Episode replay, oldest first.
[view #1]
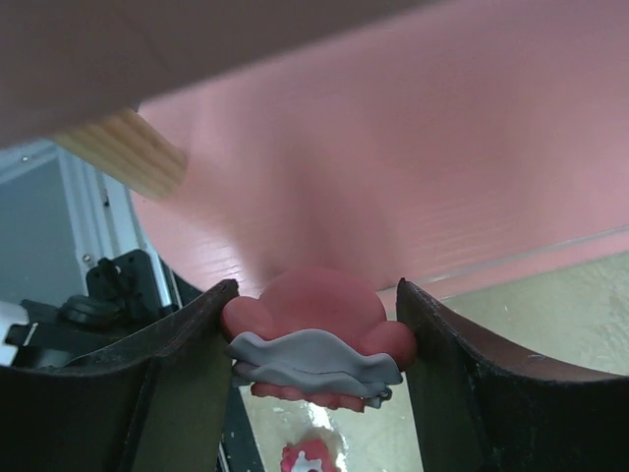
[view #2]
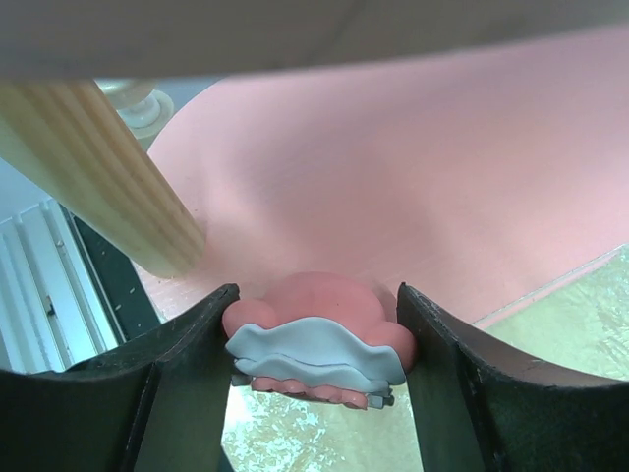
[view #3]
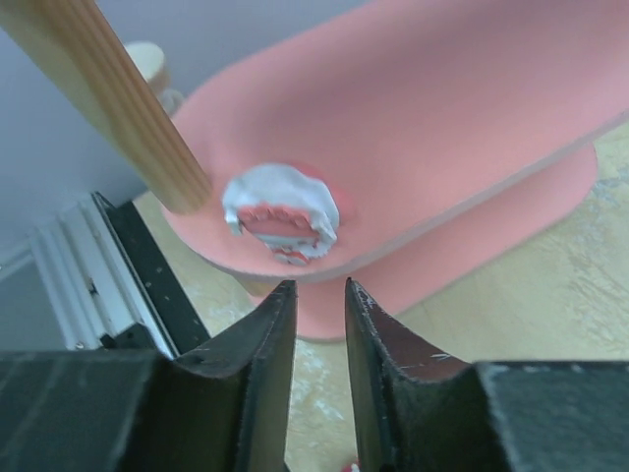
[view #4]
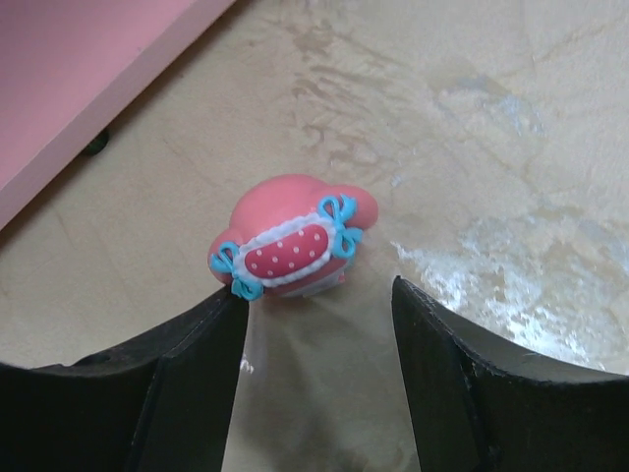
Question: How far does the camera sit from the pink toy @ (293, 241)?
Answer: Approx. 110 millimetres.

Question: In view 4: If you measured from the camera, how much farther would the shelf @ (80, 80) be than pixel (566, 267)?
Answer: Approx. 44 millimetres.

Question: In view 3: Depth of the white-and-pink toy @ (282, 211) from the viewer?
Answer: Approx. 161 millimetres.

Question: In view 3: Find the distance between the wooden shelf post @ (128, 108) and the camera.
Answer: Approx. 159 millimetres.

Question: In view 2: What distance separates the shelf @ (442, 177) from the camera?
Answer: Approx. 183 millimetres.

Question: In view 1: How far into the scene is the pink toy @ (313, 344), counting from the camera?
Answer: Approx. 101 millimetres.

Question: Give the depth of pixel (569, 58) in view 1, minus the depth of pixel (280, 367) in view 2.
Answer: 73 millimetres.

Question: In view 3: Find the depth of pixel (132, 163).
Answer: Approx. 186 millimetres.

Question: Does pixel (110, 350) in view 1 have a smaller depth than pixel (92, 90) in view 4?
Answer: Yes.

